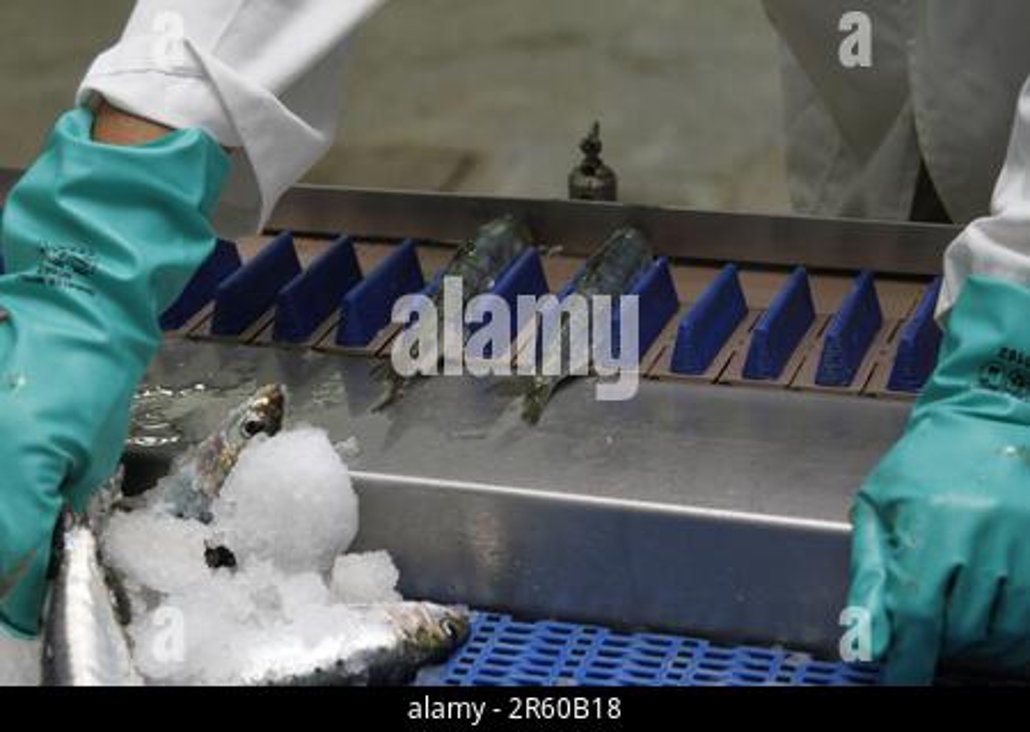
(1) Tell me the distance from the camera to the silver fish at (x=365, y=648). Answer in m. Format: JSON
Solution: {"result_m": 1.75}
